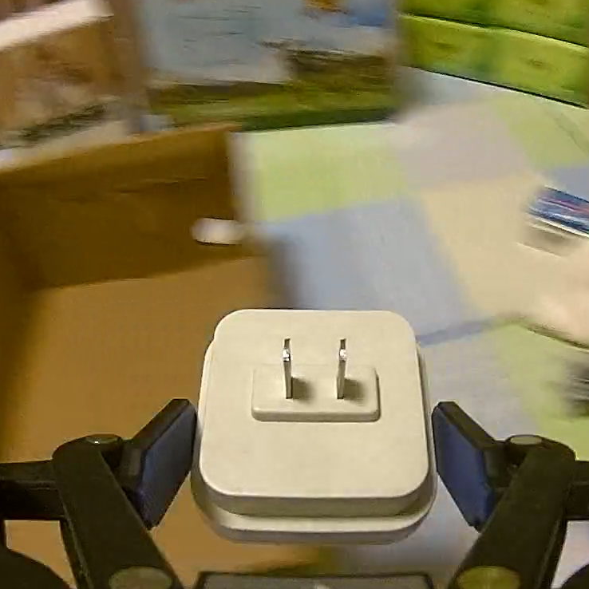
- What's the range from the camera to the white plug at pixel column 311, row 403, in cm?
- 13.5 cm.
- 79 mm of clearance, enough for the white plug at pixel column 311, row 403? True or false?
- True.
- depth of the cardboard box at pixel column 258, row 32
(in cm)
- 60.5 cm.
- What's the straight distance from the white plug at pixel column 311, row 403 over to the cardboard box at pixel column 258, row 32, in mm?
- 554 mm.
